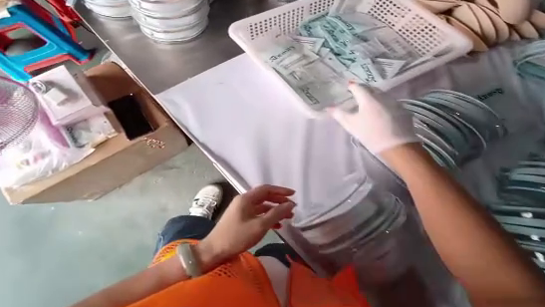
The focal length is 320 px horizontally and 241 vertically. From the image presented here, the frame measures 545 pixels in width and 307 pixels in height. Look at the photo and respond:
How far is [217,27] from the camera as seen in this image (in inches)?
31.02

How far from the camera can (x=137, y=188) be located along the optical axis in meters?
1.347

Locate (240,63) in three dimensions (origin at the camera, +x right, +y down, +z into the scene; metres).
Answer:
(-0.067, -0.241, 0.618)

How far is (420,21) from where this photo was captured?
2.056 ft

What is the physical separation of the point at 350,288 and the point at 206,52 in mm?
756

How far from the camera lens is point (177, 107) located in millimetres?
649

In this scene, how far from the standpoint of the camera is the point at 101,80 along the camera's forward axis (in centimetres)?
92.3

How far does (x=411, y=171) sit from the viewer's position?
39.9 centimetres

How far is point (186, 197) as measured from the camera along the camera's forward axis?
134.8 centimetres

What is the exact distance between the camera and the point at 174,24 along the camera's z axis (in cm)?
59.7

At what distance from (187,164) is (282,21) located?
37.64 inches

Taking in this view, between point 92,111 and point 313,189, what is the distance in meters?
0.665

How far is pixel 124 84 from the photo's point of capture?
2.987 feet

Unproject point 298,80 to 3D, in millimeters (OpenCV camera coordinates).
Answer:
(52, -192, 618)

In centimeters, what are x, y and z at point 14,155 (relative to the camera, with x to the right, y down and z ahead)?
(-67.9, 1.0, 81.6)
